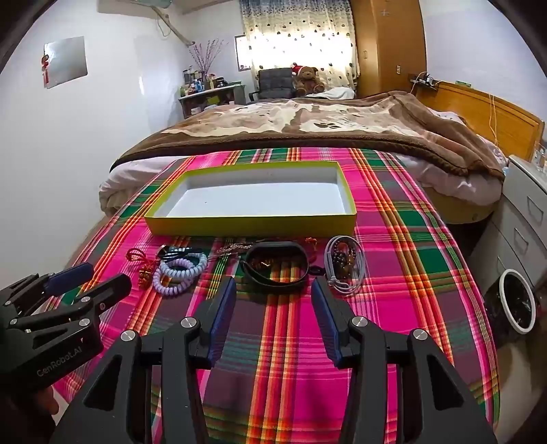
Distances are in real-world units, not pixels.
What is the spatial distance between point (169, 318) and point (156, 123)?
2.221 metres

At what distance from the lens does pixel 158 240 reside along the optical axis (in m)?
0.267

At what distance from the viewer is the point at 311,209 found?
0.285 metres

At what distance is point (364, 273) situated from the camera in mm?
198

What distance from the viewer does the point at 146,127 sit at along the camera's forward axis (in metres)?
1.584

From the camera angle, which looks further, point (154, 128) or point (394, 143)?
point (154, 128)

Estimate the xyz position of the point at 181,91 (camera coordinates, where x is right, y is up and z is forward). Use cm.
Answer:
(-112.3, 171.0, 201.1)

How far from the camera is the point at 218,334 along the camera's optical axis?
77mm

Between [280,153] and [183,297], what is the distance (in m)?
0.374

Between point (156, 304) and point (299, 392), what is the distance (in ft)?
0.537

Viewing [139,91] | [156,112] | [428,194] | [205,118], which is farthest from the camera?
[156,112]

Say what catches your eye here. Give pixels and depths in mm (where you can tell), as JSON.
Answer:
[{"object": "black band", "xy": [277, 265]}, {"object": "gold charm", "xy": [146, 272], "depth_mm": 209}, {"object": "white drawer cabinet", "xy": [527, 212]}, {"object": "yellow-green tray", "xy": [251, 224], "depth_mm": 239}, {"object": "round bin", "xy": [518, 301]}]

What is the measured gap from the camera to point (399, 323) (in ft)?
0.488

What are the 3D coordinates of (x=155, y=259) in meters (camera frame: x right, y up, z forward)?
(-0.149, -0.039, 0.239)

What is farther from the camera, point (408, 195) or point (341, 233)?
point (408, 195)

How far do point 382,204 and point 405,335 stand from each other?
252mm

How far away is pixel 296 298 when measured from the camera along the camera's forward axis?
185 millimetres

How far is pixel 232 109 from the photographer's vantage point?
153.9 cm
